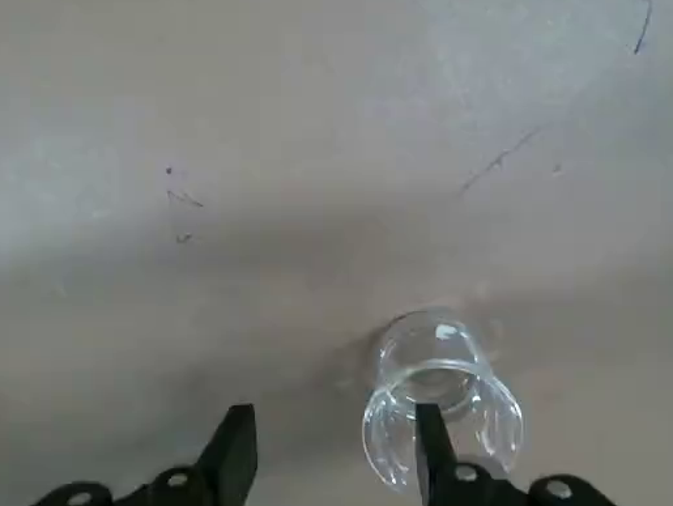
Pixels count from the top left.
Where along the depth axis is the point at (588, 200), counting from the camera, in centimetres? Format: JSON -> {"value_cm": 19.8}
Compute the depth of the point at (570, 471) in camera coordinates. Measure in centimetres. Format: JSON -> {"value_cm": 22.0}
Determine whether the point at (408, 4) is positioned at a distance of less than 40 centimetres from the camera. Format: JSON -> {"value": true}
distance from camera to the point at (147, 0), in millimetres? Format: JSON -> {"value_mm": 197}
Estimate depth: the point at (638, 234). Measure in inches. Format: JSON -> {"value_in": 7.8}
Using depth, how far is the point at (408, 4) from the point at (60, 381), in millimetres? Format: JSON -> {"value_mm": 217}
